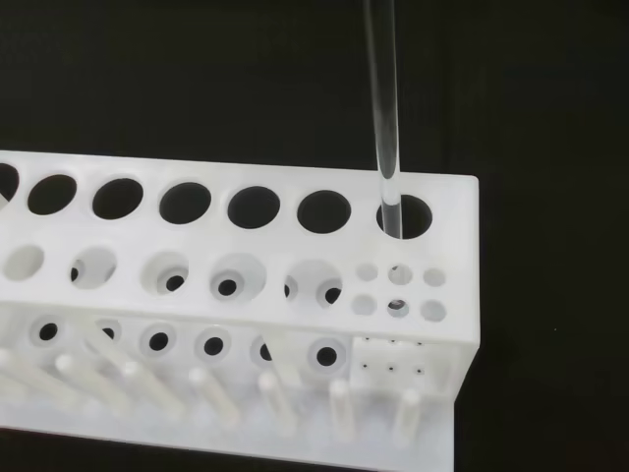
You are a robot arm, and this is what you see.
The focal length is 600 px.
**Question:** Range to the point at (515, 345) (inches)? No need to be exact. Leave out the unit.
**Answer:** 12

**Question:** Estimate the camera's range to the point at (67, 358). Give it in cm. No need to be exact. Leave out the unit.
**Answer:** 23

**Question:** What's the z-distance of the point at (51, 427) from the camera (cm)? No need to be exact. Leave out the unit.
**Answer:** 29

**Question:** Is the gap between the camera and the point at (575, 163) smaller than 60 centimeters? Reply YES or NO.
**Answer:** YES

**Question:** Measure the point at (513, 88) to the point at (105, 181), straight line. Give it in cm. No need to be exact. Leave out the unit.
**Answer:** 25

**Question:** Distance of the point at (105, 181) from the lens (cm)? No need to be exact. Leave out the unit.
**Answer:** 25

